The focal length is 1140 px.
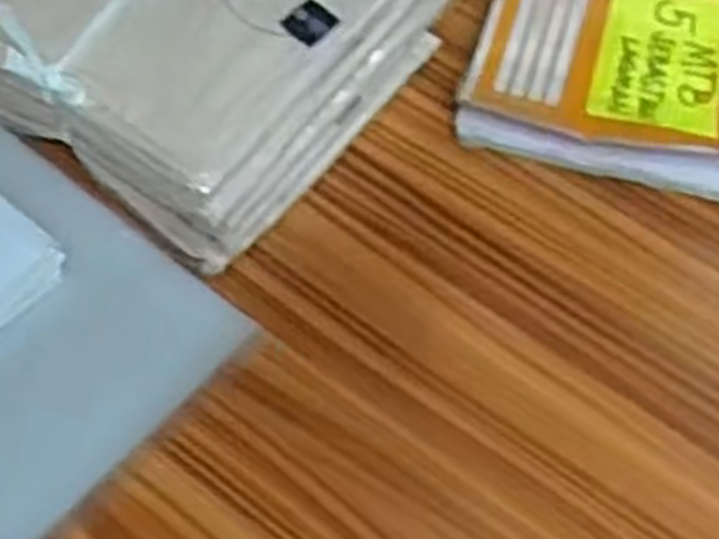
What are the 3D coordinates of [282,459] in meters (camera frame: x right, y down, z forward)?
(-0.039, 0.094, 0.557)

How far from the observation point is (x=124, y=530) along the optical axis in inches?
20.89

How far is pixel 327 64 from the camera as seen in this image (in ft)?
2.01

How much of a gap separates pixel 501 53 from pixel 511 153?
0.07 m

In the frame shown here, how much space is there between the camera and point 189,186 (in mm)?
556

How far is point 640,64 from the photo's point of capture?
2.306 feet

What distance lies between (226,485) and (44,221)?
180 mm

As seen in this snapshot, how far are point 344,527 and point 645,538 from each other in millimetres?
140

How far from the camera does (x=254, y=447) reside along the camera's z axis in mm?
558

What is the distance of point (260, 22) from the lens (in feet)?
1.97

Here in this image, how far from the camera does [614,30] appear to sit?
71.4cm

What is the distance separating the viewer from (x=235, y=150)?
0.57 metres

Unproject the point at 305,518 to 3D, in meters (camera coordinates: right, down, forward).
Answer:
(-0.027, 0.120, 0.545)

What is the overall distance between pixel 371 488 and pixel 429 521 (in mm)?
31

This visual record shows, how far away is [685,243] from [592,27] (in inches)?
5.92

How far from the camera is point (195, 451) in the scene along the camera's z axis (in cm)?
55.4

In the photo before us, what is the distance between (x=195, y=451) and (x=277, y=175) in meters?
0.16

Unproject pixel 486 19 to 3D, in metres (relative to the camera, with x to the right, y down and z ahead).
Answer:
(0.075, -0.153, 0.723)
